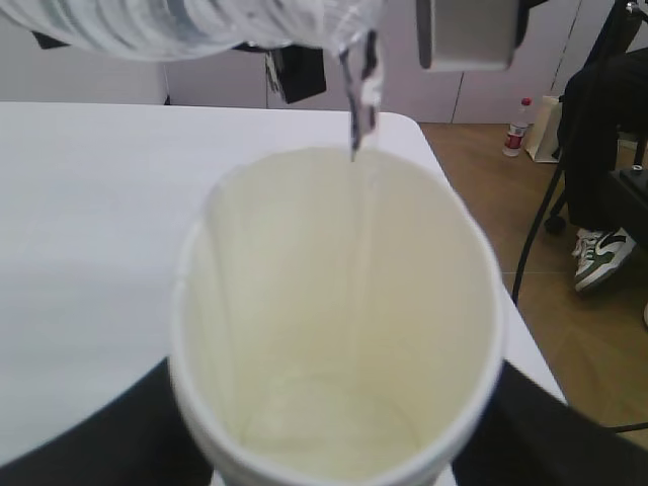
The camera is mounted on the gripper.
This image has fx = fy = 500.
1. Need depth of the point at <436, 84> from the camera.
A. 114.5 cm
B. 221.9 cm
B
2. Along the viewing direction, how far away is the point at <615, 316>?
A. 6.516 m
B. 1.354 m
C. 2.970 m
B
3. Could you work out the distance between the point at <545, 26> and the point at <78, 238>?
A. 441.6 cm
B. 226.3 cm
B
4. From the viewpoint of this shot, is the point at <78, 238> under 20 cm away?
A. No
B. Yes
A
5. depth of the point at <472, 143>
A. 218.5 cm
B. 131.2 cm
A
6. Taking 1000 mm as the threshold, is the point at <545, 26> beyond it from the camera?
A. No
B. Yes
B
